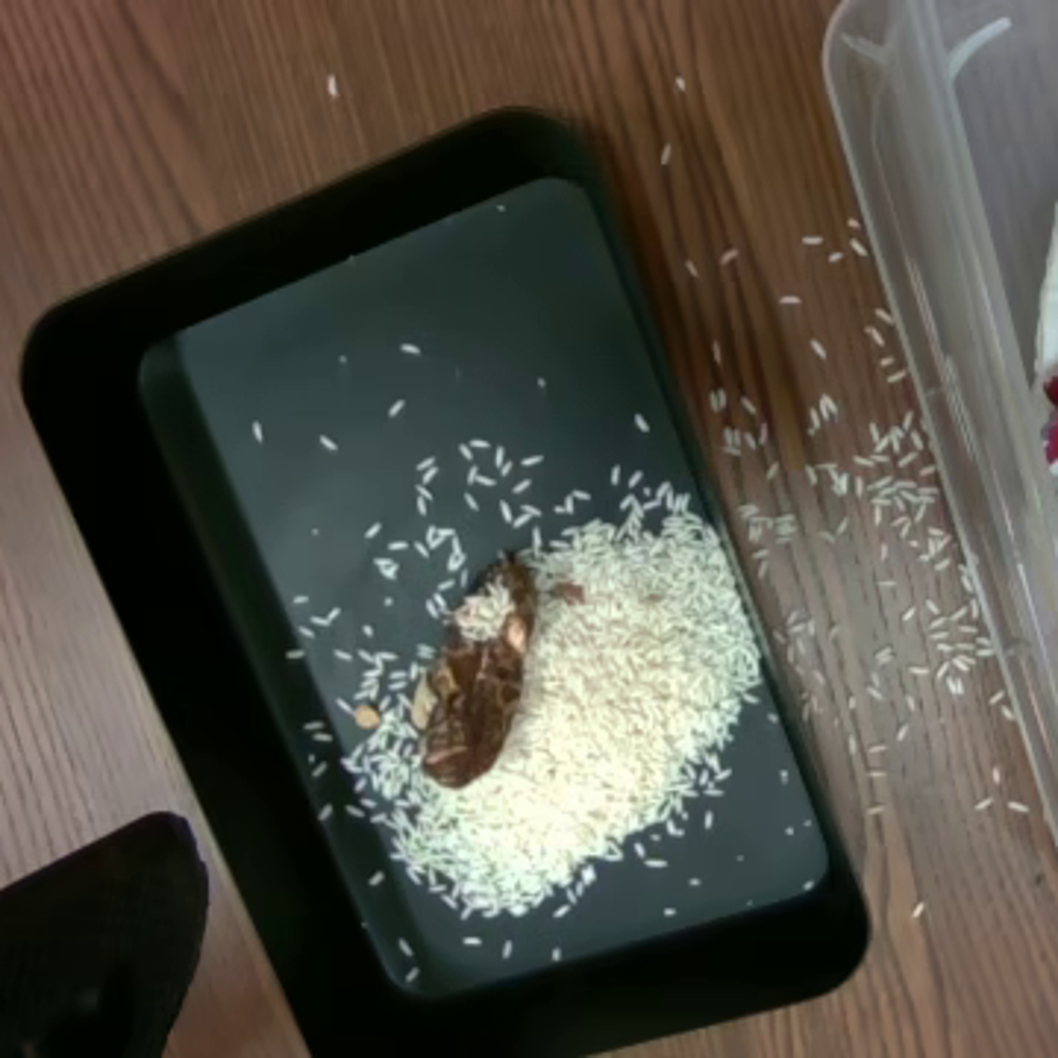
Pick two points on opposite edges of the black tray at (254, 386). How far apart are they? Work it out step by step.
Physical span ≈ 18.6 cm
Edges: (171, 732), (726, 529)
Span in the image = sqrt((726 - 171)^2 + (732 - 529)^2) = 591 px
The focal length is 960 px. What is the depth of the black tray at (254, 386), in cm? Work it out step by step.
Distance = focal length * physical span / span in the image = 960 * 18.6 / 591 = 30.2 cm
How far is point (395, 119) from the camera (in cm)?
29.8
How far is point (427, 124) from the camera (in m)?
0.297
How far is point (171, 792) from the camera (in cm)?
34.2
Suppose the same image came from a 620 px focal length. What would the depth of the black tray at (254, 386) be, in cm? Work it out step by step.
Distance = focal length * physical span / span in the image = 620 * 18.6 / 591 = 19.5 cm
